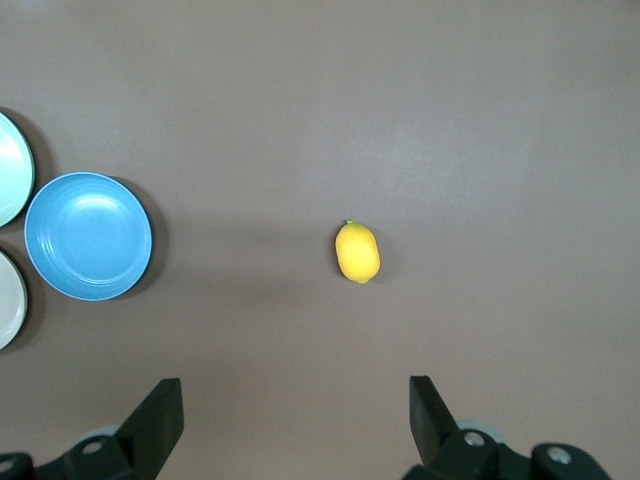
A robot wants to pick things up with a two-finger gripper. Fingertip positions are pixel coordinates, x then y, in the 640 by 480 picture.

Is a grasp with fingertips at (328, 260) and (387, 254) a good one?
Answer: Yes

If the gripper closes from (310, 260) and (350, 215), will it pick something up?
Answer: No

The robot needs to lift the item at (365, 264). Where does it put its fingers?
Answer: [[331, 258], [383, 246]]

